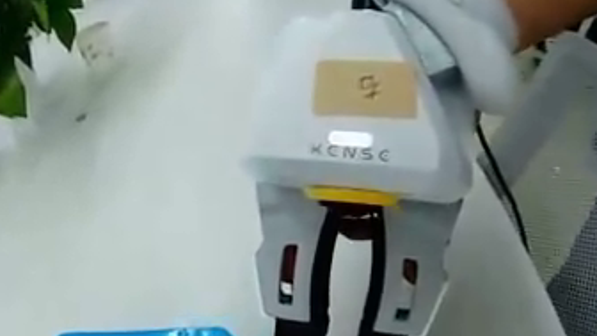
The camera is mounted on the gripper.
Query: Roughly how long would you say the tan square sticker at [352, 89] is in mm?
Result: around 24 mm
